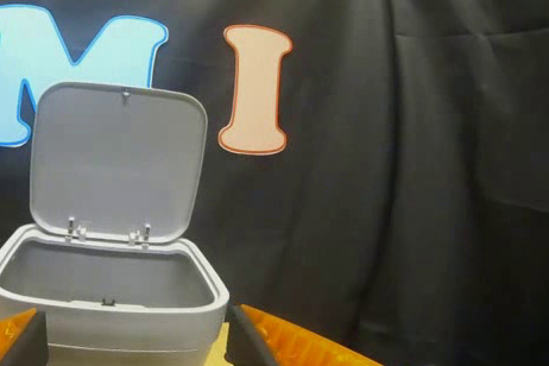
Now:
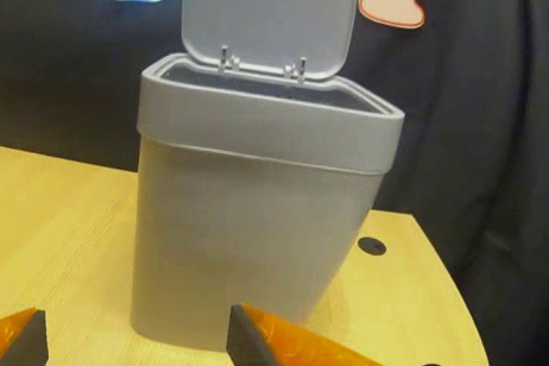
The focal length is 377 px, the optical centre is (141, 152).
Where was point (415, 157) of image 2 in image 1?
[278, 269]
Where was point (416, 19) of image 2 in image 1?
[277, 144]
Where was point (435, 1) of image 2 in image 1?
[299, 122]
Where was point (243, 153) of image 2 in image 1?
[77, 350]
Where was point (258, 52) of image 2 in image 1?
[104, 222]
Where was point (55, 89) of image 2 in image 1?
out of view
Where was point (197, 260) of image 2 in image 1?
out of view
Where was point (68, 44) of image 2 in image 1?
out of view
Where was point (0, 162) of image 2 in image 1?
out of view
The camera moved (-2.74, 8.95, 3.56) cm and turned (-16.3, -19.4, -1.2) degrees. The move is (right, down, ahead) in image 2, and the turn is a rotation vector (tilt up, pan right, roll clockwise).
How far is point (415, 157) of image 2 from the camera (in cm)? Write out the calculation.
Match in image 1: (278, 269)
Lens distortion: too large to triangulate
Depth by eye ~ 64.6 cm
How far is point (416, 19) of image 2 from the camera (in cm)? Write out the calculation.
Match in image 1: (277, 144)
Lens distortion: too large to triangulate
Depth by eye ~ 55.2 cm
